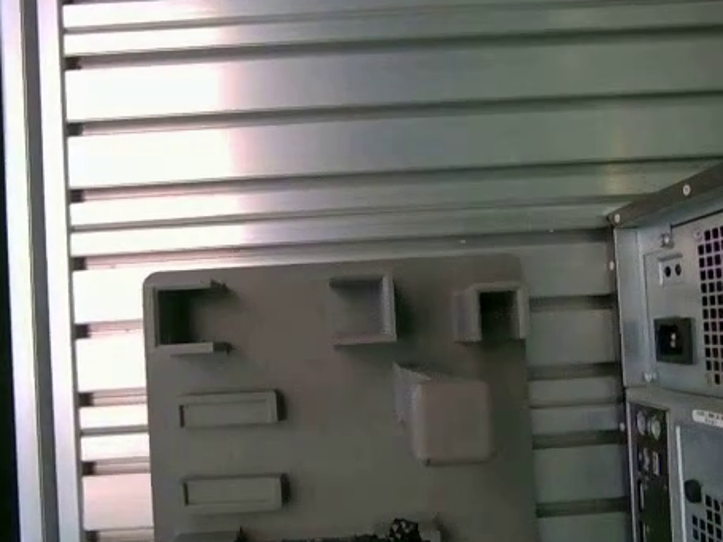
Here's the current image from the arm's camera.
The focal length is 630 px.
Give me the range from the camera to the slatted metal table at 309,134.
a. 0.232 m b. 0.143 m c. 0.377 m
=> c
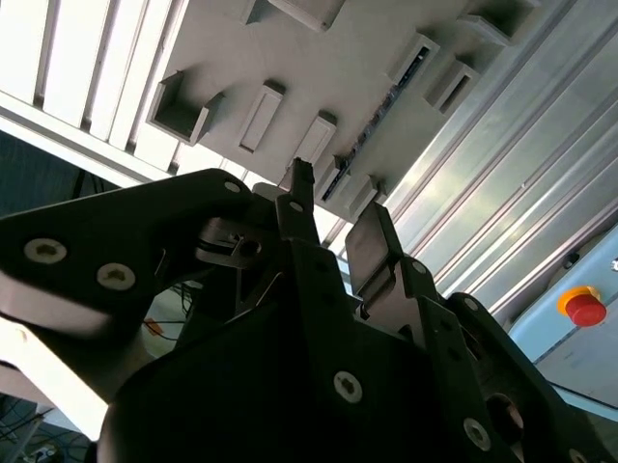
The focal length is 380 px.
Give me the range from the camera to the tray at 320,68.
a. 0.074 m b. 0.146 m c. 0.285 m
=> c
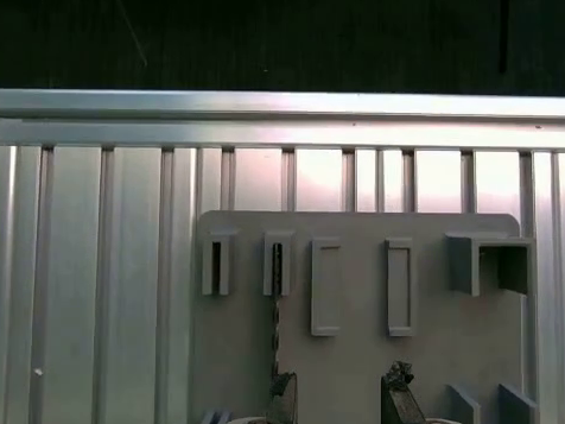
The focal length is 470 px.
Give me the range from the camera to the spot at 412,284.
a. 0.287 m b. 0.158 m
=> a
